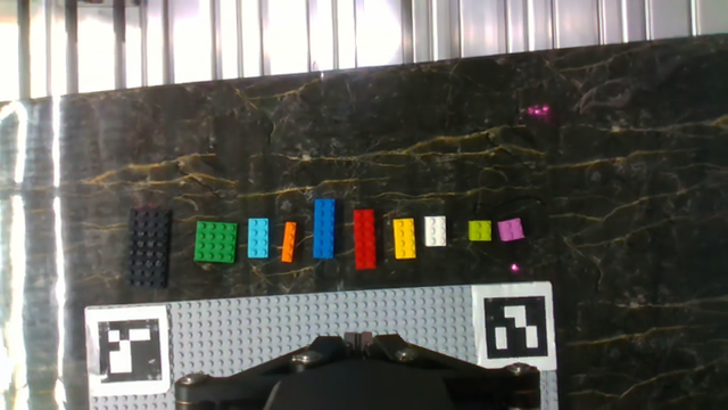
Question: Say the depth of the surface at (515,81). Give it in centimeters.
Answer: 42.6

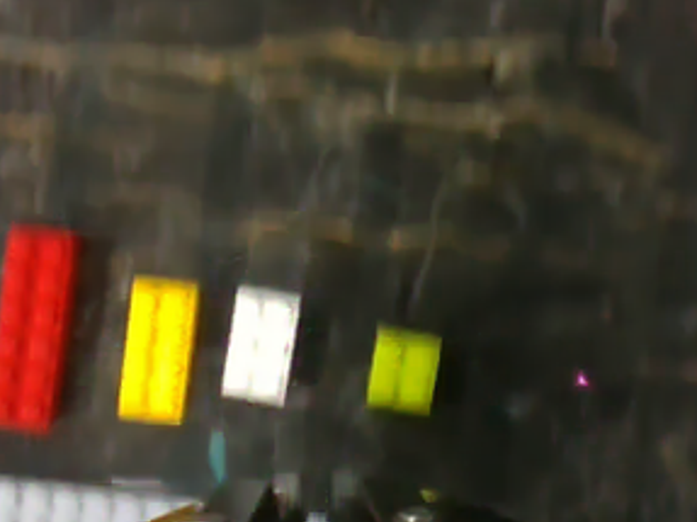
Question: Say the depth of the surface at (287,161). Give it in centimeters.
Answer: 27.9

